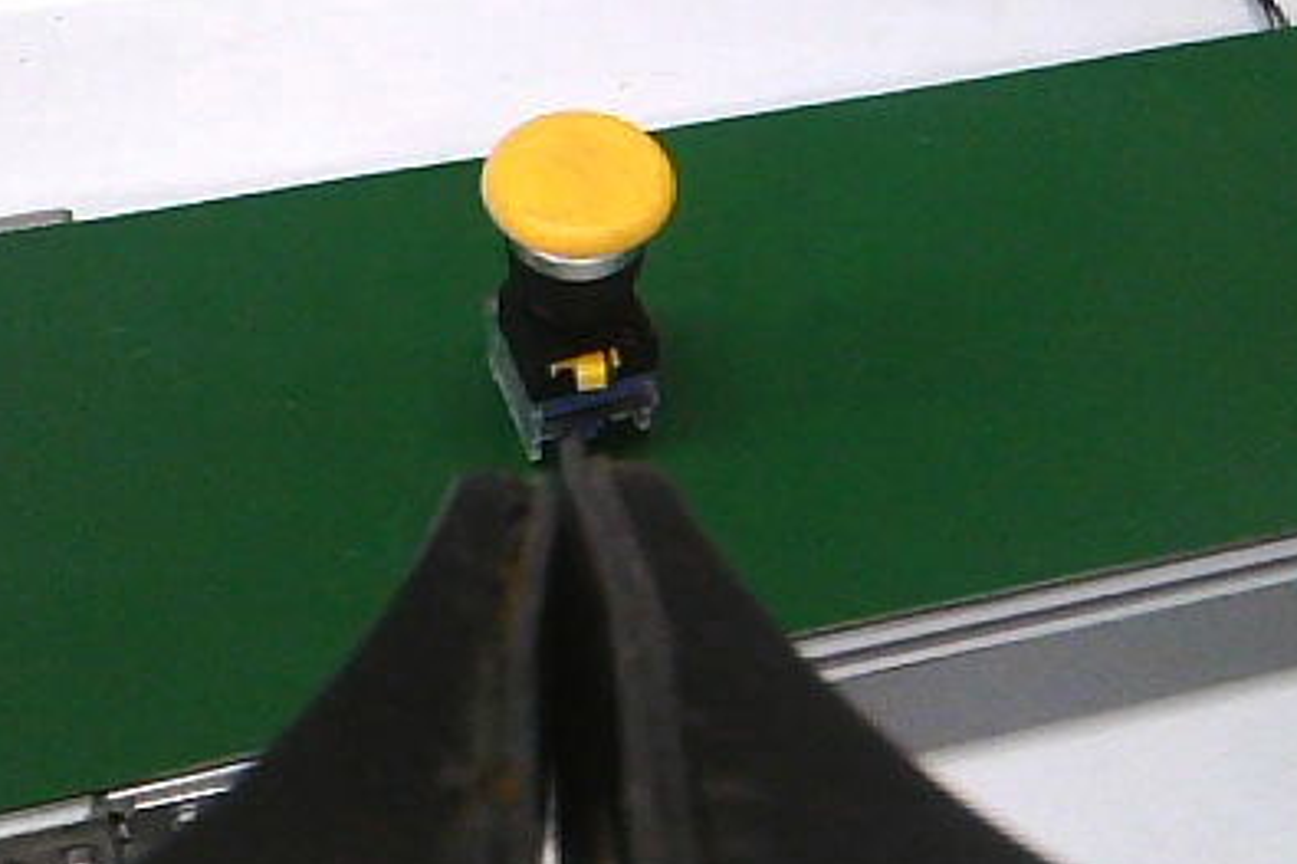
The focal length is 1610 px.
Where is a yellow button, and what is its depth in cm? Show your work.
Pixel: (579, 182)
Edge pixels: (484, 185), (674, 185)
Apparent size = 674 − 484 = 190 px
Actual size ≈ 3.7 cm
Distance = focal length × actual size ÷ apparent size = 1610 × 3.7 ÷ 190 = 31.4 cm
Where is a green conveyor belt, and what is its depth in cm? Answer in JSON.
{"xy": [80, 491], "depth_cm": 35.0}
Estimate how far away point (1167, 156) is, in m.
0.421
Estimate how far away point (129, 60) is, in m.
0.545
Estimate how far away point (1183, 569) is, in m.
0.345
